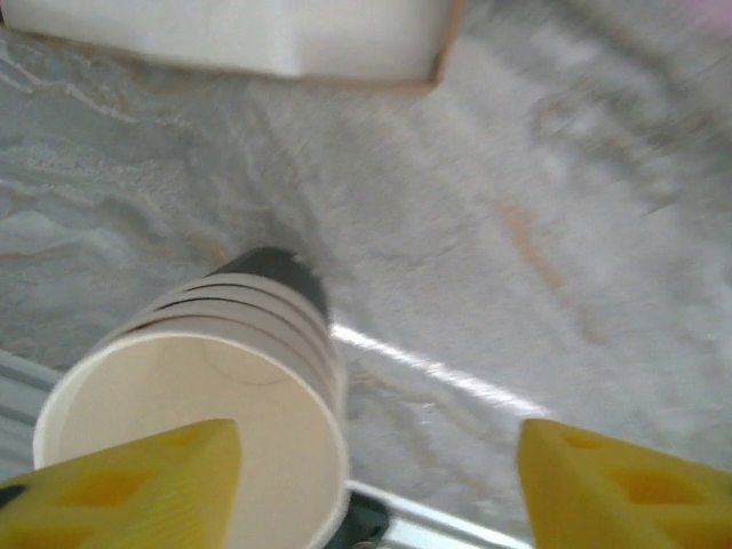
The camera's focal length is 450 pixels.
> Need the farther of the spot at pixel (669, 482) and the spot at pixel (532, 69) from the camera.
the spot at pixel (532, 69)
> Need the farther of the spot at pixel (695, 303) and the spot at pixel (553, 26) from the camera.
the spot at pixel (695, 303)
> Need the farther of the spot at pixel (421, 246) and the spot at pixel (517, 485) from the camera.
the spot at pixel (517, 485)
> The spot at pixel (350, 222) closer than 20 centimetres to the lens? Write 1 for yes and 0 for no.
0
